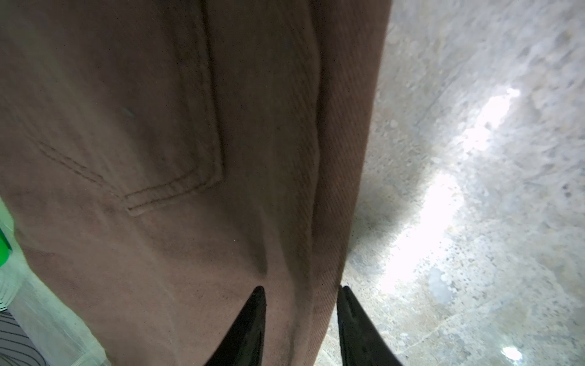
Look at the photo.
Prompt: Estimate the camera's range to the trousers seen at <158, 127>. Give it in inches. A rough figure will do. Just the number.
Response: 3

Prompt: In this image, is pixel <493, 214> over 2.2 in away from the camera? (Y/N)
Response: Y

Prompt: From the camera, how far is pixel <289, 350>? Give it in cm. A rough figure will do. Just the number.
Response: 13

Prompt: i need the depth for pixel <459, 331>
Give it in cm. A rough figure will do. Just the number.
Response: 10

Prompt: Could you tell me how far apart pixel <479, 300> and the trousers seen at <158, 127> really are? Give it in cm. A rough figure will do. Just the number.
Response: 15

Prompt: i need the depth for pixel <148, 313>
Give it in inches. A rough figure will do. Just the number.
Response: 7

